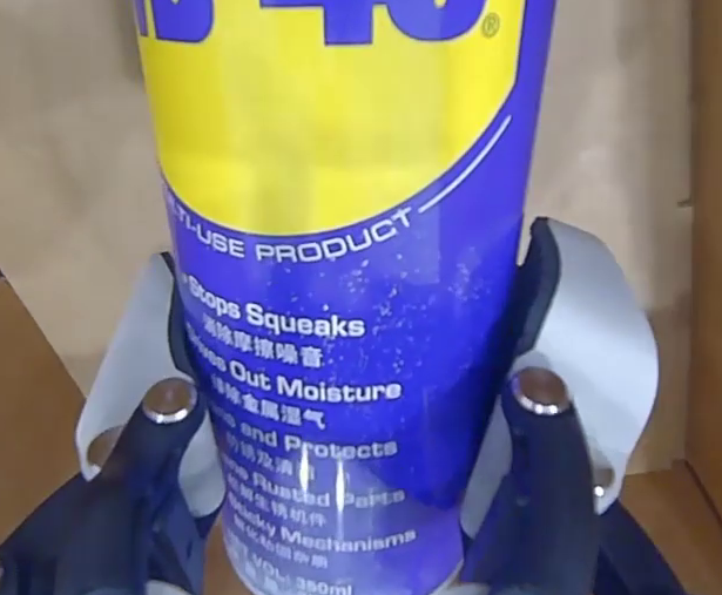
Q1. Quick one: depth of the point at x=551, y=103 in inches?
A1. 5.8 inches.

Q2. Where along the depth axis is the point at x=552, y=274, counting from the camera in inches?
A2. 3.8 inches.

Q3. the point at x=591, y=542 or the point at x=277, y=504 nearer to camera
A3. The point at x=591, y=542.

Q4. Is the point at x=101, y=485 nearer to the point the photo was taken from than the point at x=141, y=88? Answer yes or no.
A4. Yes.

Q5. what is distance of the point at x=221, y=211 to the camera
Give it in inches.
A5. 3.0 inches.

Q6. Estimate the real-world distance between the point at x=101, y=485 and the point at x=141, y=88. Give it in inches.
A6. 4.4 inches.

